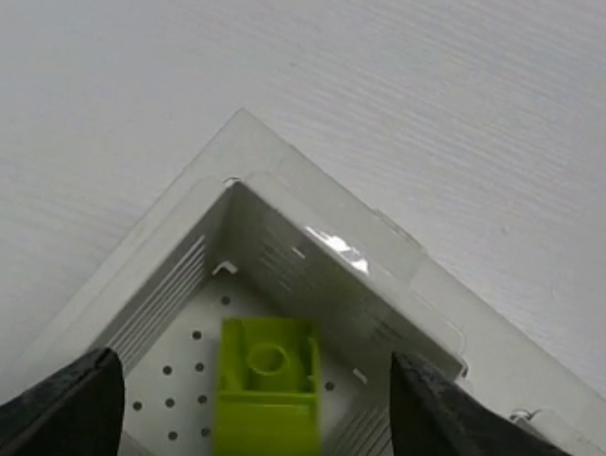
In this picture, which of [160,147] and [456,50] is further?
[456,50]

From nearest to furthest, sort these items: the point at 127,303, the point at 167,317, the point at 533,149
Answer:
the point at 127,303 < the point at 167,317 < the point at 533,149

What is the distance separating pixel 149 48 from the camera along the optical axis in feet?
1.066

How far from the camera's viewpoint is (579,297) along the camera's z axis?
323 millimetres

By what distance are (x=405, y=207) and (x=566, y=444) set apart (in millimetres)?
161

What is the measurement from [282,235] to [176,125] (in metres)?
0.142

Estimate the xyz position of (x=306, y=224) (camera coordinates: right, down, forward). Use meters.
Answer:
(0.001, -0.001, 0.179)

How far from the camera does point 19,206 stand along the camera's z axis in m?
0.302

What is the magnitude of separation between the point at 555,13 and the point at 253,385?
0.241 metres

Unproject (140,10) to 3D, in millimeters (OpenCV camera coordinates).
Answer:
(-73, -97, 329)

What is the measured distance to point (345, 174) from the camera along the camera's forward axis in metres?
0.323

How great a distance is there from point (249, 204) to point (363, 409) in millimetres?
109

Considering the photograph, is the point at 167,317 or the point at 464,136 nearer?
the point at 167,317

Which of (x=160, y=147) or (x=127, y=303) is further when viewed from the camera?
(x=160, y=147)

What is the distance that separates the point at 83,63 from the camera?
1.049 feet

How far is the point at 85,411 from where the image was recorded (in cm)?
11.9

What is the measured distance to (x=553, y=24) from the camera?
353mm

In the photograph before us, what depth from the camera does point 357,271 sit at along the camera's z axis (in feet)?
0.585

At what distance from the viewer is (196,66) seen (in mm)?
326

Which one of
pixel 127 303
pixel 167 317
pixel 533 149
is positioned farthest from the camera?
pixel 533 149

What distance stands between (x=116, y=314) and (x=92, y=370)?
4.3 centimetres

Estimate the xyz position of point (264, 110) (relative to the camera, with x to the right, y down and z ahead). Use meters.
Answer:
(-0.017, -0.052, 0.325)

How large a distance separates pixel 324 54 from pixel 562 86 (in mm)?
113
